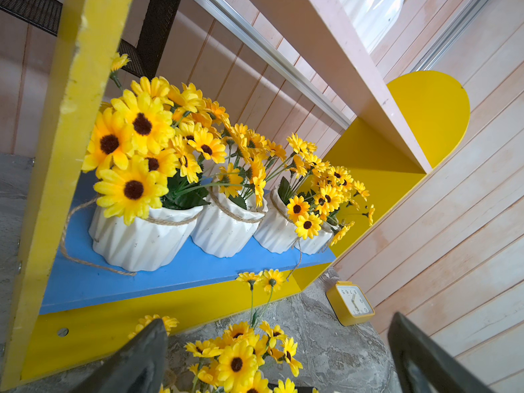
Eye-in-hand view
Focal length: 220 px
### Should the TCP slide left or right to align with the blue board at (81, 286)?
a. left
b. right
a

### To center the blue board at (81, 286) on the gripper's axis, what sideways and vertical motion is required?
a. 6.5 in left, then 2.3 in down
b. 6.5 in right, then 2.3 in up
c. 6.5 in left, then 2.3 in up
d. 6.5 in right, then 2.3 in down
a

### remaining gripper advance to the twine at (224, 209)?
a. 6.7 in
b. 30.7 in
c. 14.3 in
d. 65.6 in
a

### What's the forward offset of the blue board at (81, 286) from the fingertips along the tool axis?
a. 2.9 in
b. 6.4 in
a

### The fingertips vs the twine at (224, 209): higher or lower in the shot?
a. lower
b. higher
a

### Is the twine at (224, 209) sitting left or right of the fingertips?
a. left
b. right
a

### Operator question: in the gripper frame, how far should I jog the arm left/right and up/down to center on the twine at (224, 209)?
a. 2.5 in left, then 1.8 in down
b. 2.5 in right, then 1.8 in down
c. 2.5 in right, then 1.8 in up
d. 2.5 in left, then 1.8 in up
a

